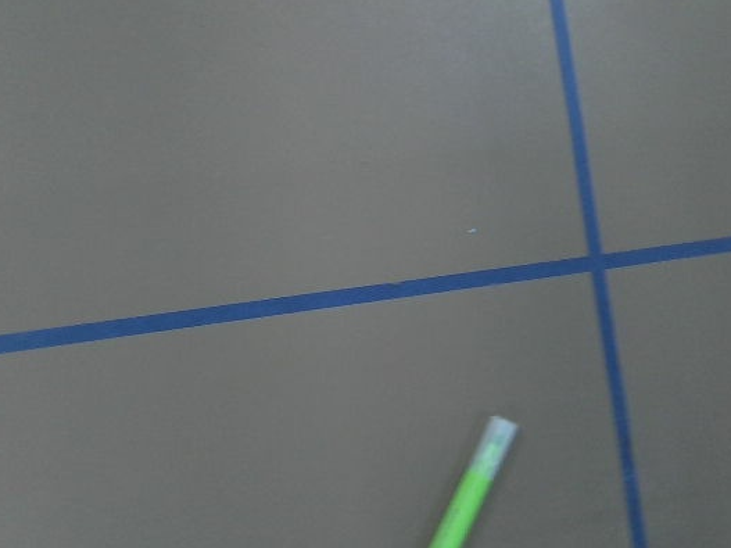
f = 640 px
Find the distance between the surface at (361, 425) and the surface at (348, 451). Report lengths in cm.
Roughly 1.7 cm.

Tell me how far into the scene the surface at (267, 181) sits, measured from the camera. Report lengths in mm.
Roughly 385 mm.

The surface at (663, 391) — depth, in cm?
Roughly 41.8 cm.

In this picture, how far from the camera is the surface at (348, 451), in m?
Roughly 0.377 m.

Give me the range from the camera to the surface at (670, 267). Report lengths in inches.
Roughly 16.9 in.

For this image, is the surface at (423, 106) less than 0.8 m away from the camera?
Yes.

